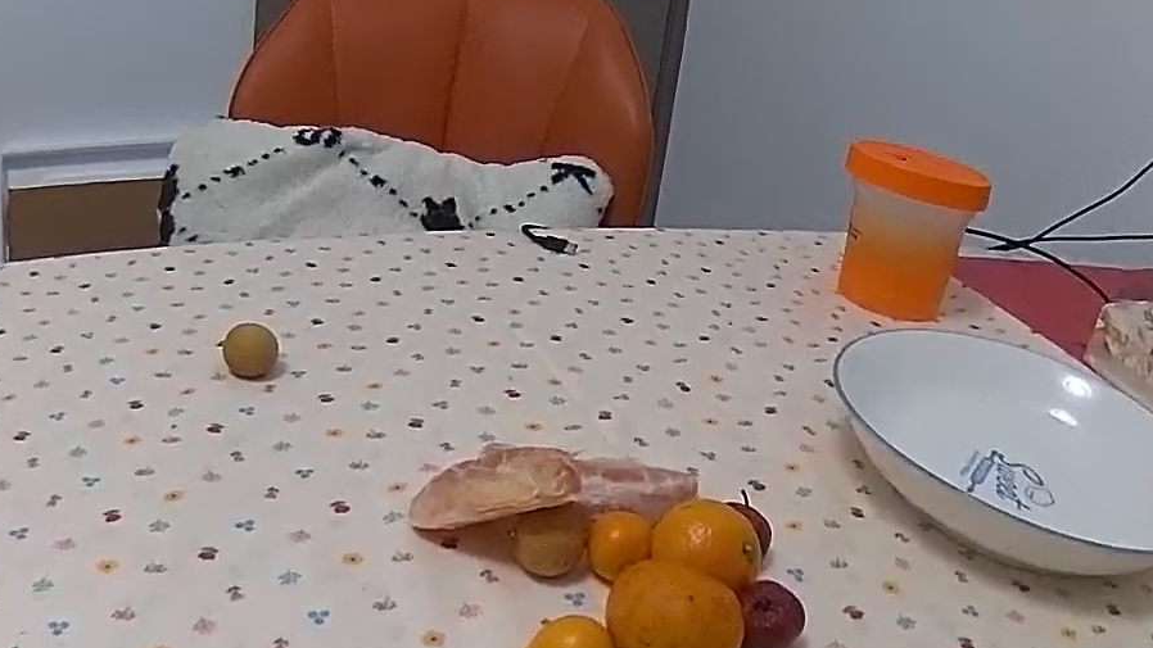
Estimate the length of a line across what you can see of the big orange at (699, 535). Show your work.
Actual size ≈ 3.7 cm
Edge pixels: (660, 519), (760, 560)
Size in the image = √((760 − 660)² + (560 − 519)²) = 108 px
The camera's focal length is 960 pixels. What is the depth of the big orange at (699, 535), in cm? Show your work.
Distance = focal length × actual size ÷ size in the image = 960 × 3.7 ÷ 108 = 32.9 cm
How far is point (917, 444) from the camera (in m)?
0.453
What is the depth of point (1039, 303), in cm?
71.1
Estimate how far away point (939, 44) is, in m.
1.276
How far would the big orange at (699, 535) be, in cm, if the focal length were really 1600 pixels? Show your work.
Distance = focal length × actual size ÷ size in the image = 1600 × 3.7 ÷ 108 = 54.8 cm
